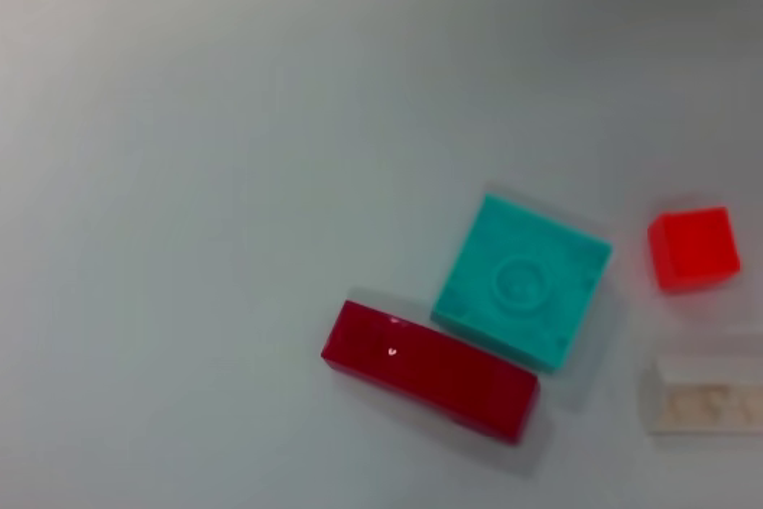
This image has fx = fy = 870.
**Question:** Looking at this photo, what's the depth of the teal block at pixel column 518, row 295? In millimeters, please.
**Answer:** roughly 203 millimeters

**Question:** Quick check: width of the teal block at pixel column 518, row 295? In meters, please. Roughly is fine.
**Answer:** roughly 0.03 meters

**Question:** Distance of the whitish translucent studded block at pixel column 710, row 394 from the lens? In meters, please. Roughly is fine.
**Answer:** roughly 0.20 meters

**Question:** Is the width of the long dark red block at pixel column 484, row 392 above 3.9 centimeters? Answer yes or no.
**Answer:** no

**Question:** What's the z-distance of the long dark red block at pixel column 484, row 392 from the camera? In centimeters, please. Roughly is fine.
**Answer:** roughly 20 centimeters

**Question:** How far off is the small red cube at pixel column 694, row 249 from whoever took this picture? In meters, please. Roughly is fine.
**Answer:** roughly 0.20 meters

